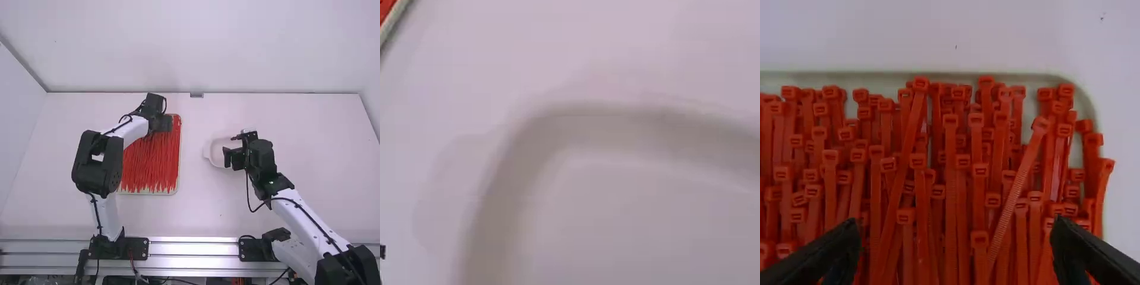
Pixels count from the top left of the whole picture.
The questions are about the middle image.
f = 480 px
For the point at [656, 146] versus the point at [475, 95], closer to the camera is the point at [656, 146].
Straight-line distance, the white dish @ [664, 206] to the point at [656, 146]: three centimetres.
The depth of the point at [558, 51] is thirty-two centimetres.
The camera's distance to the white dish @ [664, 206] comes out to twenty-six centimetres.
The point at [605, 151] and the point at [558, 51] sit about eight centimetres from each other.
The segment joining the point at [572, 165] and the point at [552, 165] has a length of one centimetre.
